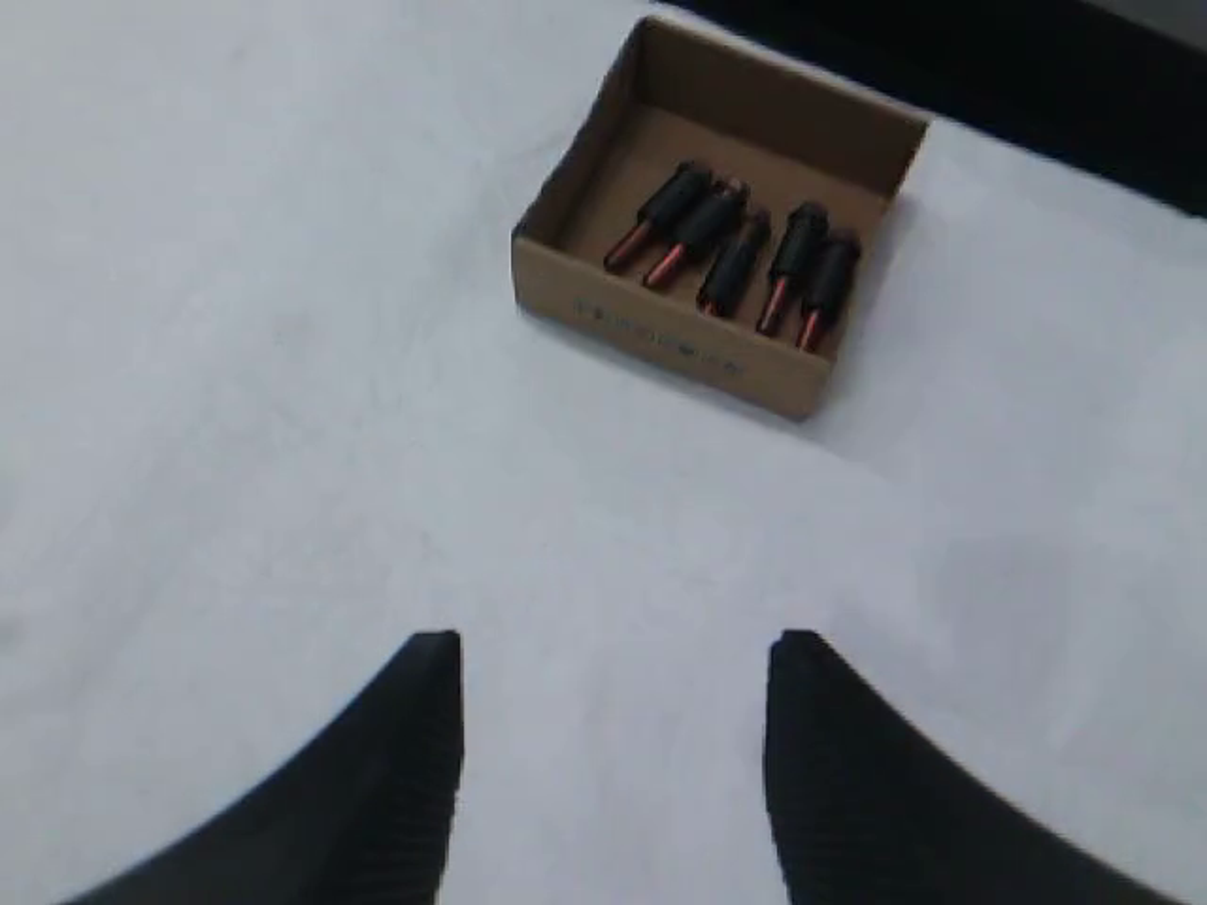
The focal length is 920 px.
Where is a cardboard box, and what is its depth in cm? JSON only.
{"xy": [661, 347], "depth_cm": 41.5}
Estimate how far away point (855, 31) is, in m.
0.538
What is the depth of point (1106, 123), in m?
0.522
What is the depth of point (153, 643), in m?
0.363
